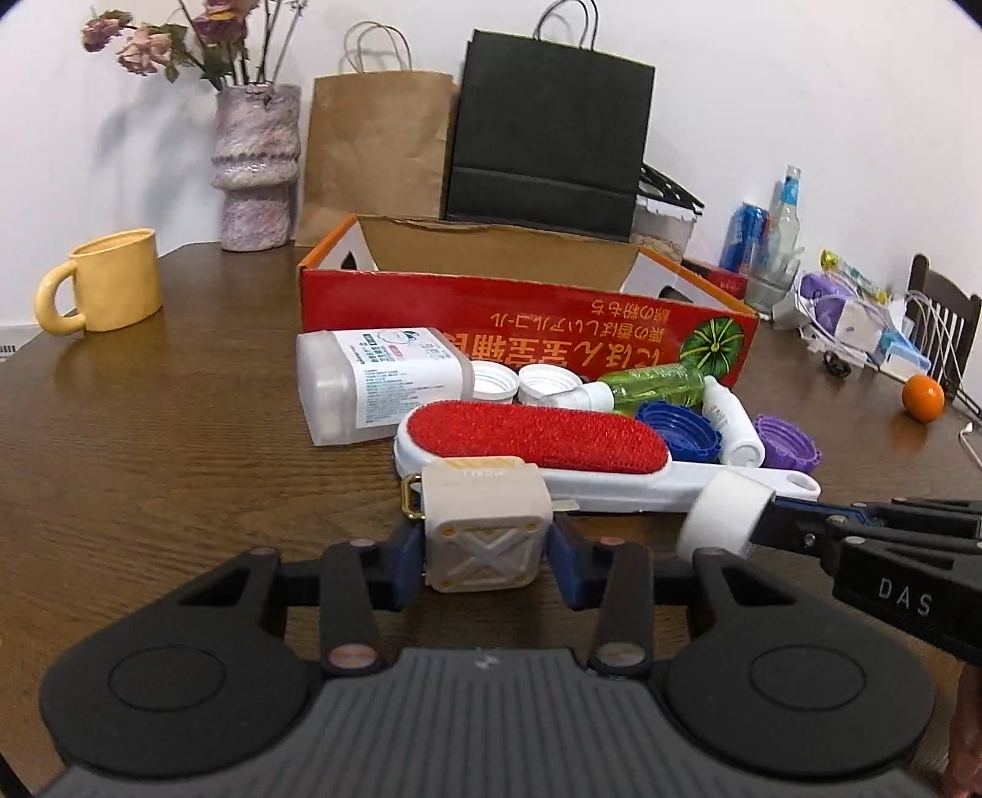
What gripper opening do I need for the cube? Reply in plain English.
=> Width-wise, the cube comes in at 4.0 cm.
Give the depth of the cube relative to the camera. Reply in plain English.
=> The distance between the lens and the cube is 13.9 cm.
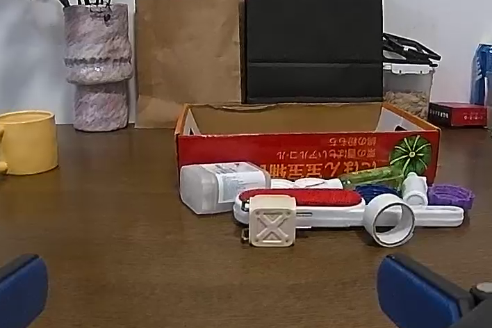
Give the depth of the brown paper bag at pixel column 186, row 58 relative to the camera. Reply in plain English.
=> The distance between the lens and the brown paper bag at pixel column 186, row 58 is 98.0 cm.
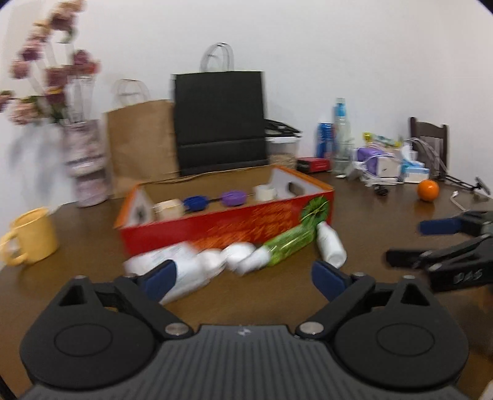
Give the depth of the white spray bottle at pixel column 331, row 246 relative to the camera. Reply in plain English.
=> The distance between the lens and the white spray bottle at pixel column 331, row 246 is 28.4 cm.
